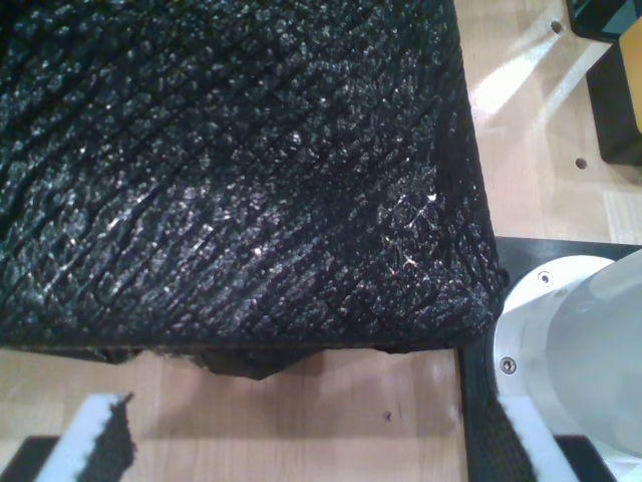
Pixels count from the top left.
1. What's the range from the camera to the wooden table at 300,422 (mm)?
299 mm.
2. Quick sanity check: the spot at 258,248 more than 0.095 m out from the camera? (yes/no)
Yes.
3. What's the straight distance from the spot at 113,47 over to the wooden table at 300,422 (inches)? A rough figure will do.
7 in.
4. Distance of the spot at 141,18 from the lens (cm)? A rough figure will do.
25 cm.
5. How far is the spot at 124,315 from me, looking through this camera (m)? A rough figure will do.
0.21 m.
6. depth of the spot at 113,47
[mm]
239 mm.
